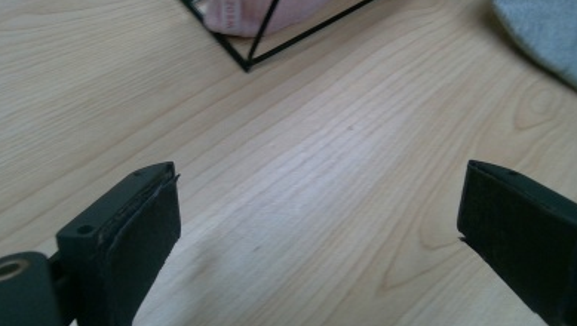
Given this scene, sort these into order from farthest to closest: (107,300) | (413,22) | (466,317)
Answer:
1. (413,22)
2. (466,317)
3. (107,300)

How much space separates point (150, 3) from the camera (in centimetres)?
19.3

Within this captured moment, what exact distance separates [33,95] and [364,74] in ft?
0.582

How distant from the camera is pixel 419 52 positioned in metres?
0.204

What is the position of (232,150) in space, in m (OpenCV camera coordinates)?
(-0.028, -0.006, 0.160)

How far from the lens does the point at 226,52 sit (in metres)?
0.185

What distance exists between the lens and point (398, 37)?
0.207m

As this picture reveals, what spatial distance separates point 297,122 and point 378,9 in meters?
0.109

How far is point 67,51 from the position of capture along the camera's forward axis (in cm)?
17.2

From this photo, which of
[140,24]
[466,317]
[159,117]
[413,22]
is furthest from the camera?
[413,22]

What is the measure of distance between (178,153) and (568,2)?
0.938ft

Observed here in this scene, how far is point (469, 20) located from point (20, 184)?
0.281 m

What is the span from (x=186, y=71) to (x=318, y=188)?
0.317 feet

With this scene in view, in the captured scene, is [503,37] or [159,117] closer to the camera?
[159,117]

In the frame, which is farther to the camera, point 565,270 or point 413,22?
point 413,22

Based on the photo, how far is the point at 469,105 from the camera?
0.191m

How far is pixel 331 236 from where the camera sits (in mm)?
149

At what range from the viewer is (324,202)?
15.5 cm

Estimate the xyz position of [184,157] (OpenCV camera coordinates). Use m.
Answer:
(-0.050, -0.003, 0.156)

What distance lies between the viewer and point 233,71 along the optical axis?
180 millimetres

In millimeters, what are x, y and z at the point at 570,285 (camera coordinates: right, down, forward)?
(55, 24, 64)

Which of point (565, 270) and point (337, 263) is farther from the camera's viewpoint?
point (337, 263)

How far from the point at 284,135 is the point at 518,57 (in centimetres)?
17.2
